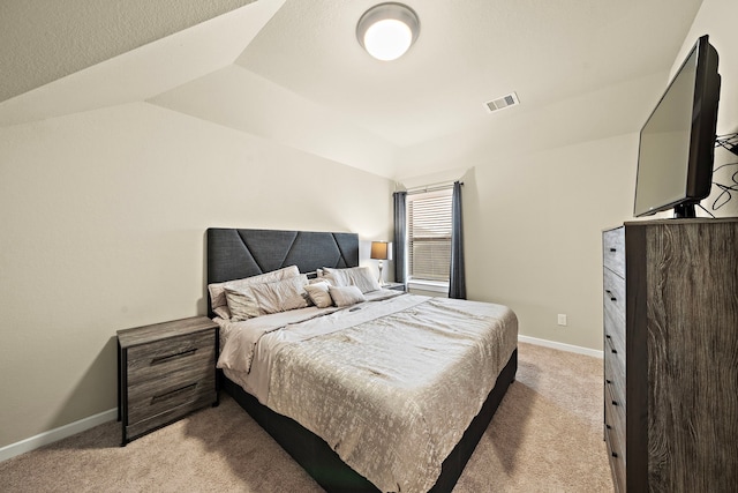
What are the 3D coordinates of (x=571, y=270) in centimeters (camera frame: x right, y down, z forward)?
(237, 28, 314)

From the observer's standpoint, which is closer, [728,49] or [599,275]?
[728,49]

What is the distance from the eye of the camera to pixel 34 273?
1763 mm

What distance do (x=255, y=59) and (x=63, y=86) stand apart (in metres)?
1.19

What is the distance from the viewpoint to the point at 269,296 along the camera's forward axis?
2539 mm

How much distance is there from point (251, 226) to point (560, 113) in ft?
11.5

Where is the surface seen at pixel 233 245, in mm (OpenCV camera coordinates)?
(-1363, -12, 2691)

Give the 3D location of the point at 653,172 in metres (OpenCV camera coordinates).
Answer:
(1.43, -0.37, 1.34)

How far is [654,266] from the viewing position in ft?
3.01

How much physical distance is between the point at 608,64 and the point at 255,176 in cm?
336

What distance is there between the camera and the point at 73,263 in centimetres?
190

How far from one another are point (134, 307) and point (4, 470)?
1.04 metres

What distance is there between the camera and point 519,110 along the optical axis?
2932 millimetres

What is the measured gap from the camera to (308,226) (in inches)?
137

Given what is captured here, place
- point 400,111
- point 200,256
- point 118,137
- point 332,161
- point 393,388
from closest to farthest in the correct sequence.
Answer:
1. point 393,388
2. point 118,137
3. point 200,256
4. point 400,111
5. point 332,161

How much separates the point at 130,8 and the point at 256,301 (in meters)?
1.98

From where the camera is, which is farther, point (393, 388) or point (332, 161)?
point (332, 161)

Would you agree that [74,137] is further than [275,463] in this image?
Yes

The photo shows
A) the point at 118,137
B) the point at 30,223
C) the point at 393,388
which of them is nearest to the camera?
the point at 393,388

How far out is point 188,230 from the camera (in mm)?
2451

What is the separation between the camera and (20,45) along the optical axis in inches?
41.9

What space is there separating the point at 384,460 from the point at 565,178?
349cm

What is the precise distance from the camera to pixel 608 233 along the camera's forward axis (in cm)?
137
